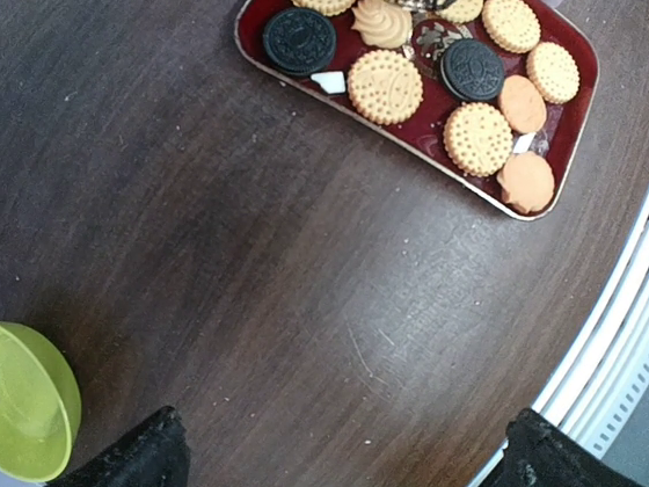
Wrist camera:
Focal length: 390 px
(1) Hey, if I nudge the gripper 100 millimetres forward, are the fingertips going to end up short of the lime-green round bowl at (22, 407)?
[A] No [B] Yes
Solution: A
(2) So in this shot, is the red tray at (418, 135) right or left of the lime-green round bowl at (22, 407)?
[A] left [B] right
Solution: B
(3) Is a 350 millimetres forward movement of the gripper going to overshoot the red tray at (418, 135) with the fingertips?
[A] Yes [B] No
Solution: A
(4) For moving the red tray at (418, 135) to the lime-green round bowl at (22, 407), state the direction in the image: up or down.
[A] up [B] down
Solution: B
